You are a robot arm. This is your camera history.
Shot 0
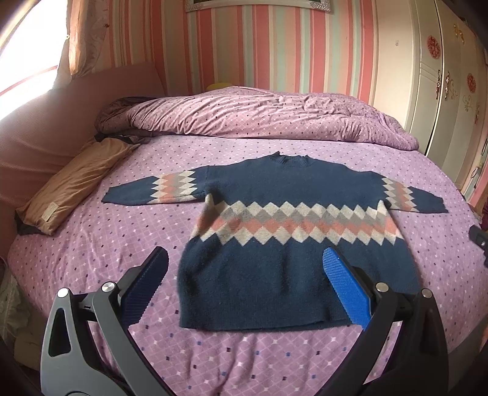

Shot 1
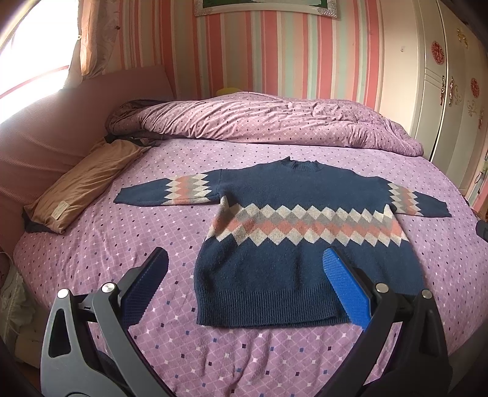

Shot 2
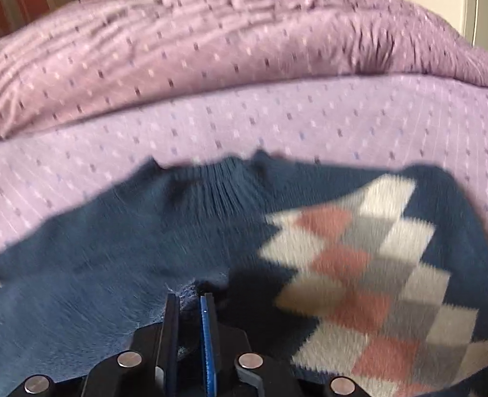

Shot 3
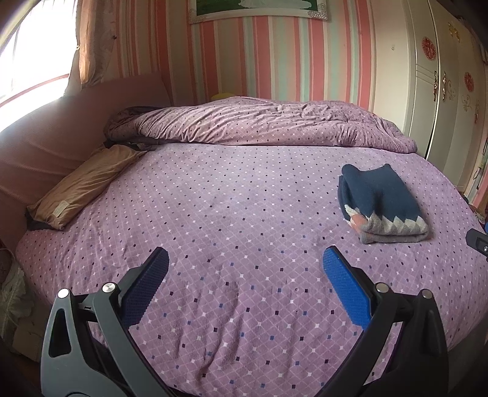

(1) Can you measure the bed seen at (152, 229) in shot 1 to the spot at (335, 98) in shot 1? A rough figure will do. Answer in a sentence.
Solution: The spot at (335, 98) in shot 1 lies at a distance from the bed seen at (152, 229) in shot 1 of about 74 inches.
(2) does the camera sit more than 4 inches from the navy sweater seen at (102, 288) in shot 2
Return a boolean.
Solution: true
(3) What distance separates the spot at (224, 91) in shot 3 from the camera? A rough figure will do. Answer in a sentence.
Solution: Looking through the camera, the spot at (224, 91) in shot 3 is about 66 inches away.
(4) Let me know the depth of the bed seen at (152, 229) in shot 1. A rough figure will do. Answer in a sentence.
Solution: The bed seen at (152, 229) in shot 1 lies at roughly 18 inches from the camera.
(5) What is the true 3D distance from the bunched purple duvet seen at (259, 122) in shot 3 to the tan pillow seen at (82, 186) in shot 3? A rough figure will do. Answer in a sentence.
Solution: The vector from the bunched purple duvet seen at (259, 122) in shot 3 to the tan pillow seen at (82, 186) in shot 3 has a length of 36 inches.
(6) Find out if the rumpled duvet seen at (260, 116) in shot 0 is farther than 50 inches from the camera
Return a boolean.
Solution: false
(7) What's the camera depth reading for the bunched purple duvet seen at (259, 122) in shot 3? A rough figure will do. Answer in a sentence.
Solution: The camera depth at the bunched purple duvet seen at (259, 122) in shot 3 is 37 inches.
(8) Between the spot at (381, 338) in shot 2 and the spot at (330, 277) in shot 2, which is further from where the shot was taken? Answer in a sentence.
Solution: Of the spot at (330, 277) in shot 2 and the spot at (381, 338) in shot 2, the camera is farther from the spot at (330, 277) in shot 2.
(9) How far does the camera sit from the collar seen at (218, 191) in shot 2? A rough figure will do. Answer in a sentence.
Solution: Looking through the camera, the collar seen at (218, 191) in shot 2 is about 11 inches away.
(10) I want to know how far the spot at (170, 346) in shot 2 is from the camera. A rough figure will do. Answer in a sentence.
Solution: The spot at (170, 346) in shot 2 has a depth from the camera of 3 inches.
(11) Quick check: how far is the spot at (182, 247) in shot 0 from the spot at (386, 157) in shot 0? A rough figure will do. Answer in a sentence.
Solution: In the real scene, the spot at (182, 247) in shot 0 and the spot at (386, 157) in shot 0 are separated by 39 inches, point to point.
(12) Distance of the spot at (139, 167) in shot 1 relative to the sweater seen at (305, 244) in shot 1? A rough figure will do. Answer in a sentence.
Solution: From the sweater seen at (305, 244) in shot 1 to the spot at (139, 167) in shot 1 it is 30 inches.
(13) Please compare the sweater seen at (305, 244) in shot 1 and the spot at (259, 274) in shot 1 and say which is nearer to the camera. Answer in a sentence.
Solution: When the sweater seen at (305, 244) in shot 1 and the spot at (259, 274) in shot 1 are compared by distance to the camera, the closer is the spot at (259, 274) in shot 1.
